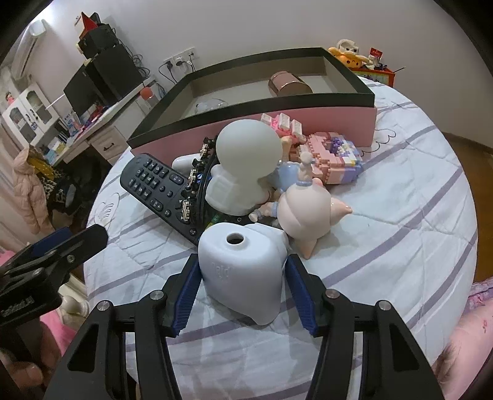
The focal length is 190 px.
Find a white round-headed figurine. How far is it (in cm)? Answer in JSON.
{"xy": [249, 149], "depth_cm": 11.6}
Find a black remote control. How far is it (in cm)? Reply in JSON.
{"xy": [156, 185], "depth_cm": 15.8}
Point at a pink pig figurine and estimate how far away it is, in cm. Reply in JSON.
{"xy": [307, 211], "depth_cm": 10.8}
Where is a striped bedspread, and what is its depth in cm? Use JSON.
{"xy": [404, 247], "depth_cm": 9.8}
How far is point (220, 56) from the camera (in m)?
0.858
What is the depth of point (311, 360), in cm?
8.2
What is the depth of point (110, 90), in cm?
74.1
